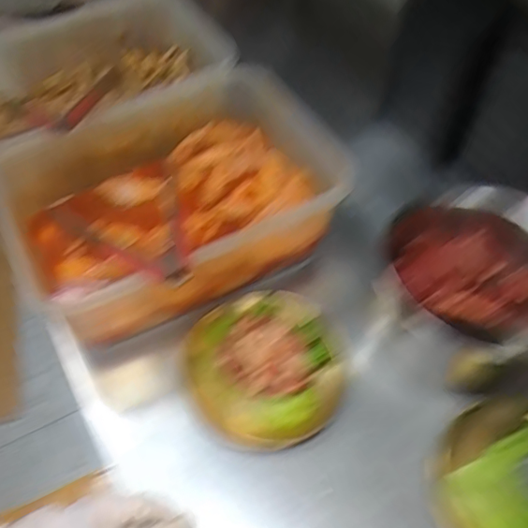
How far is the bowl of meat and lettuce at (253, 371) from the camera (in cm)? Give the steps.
Edges: (181, 370), (345, 370)
Actual size ≈ 16.9 cm
Size in pixels = 345 - 181 = 164 px
Focal length ≈ 540 px
Distance = focal length × actual size / size in pixels = 540 × 16.9 / 164 = 55.6 cm
